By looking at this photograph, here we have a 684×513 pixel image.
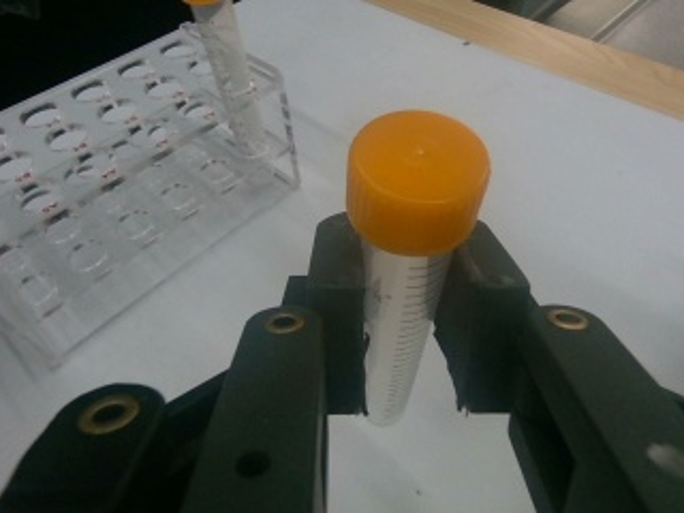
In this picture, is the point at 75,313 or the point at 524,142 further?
the point at 524,142

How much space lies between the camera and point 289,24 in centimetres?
39.6

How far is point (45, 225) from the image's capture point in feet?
0.578

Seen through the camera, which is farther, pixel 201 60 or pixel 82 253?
pixel 201 60

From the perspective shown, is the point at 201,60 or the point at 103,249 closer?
the point at 103,249

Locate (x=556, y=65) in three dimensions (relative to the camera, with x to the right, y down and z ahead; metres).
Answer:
(0.177, -0.158, 0.372)

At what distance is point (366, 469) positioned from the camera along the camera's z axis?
17.8 centimetres

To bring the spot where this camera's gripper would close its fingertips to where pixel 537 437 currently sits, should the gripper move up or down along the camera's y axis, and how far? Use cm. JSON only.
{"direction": "down", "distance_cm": 2.1}

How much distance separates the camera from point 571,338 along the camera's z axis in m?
0.067

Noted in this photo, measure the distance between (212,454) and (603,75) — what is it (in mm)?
415

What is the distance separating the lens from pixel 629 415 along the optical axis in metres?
0.052

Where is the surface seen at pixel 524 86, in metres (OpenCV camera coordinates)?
(0.130, -0.120, 0.322)

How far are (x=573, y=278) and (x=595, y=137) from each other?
0.116 metres

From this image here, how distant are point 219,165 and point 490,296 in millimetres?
190

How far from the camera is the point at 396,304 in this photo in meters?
0.086

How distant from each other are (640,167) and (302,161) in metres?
0.202

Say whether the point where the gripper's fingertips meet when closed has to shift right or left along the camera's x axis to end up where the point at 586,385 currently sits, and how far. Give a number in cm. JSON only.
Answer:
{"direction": "right", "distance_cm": 1.7}

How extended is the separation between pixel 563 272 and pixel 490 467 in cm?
10.3

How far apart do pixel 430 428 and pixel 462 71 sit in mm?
261

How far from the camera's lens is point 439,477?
17.4 cm

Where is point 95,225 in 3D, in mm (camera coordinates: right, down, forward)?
(-108, -14, 208)

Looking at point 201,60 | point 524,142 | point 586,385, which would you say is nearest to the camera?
point 586,385

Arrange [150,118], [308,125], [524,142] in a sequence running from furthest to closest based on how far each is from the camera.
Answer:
[308,125]
[524,142]
[150,118]

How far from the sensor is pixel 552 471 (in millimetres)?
65

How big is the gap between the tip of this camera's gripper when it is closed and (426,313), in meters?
0.021

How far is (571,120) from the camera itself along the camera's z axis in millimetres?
296

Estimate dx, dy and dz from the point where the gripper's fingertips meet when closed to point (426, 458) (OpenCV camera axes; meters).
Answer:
(0.018, 0.072, 0.067)
